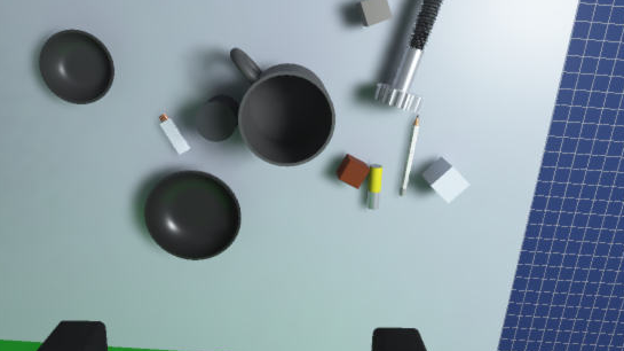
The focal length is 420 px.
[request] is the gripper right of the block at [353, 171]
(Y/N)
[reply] N
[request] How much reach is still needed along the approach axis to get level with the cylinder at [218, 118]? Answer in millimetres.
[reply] 337 millimetres
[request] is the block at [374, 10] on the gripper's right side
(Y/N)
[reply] Y
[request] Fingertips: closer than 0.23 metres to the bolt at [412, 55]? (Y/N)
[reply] N
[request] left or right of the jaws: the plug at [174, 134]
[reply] left
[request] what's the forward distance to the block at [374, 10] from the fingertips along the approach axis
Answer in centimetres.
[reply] 34.9 centimetres
